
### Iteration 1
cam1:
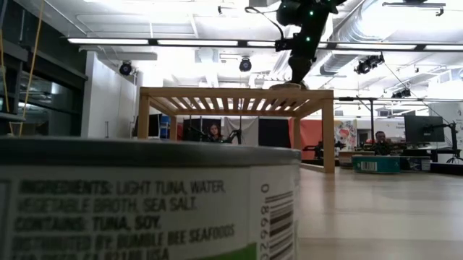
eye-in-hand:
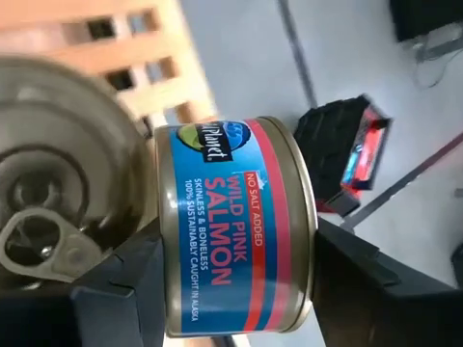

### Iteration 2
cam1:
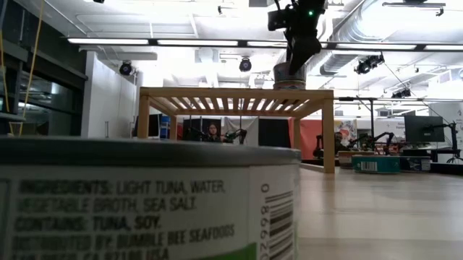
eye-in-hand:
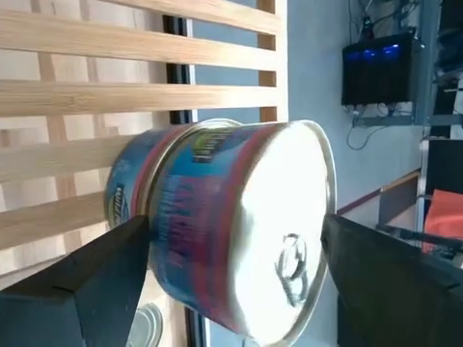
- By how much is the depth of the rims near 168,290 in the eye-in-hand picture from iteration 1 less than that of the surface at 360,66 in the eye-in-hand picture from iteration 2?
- 2394mm.
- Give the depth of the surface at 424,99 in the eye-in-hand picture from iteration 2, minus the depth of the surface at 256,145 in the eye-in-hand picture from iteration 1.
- 2260mm.
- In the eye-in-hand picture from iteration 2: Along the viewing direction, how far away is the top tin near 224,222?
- Approx. 99mm.
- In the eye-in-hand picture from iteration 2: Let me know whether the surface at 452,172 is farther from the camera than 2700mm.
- Yep.
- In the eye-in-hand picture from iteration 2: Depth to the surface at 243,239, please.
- Approx. 99mm.
